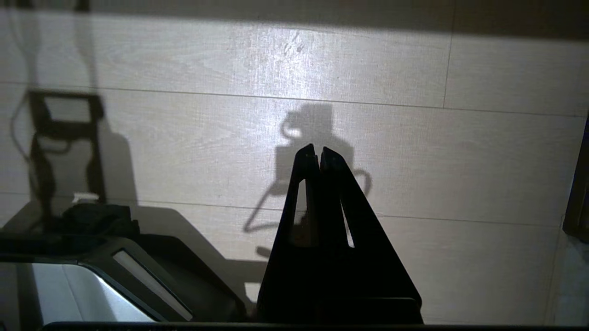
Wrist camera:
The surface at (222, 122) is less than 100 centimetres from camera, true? Yep.
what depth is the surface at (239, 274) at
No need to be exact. 55 centimetres.
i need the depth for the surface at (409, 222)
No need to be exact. 54 centimetres.
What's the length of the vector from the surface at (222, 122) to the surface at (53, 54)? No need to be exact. 31 centimetres.
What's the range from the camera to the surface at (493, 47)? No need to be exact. 49 centimetres.
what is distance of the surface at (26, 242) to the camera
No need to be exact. 32 centimetres.
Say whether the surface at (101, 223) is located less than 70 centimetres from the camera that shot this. Yep.
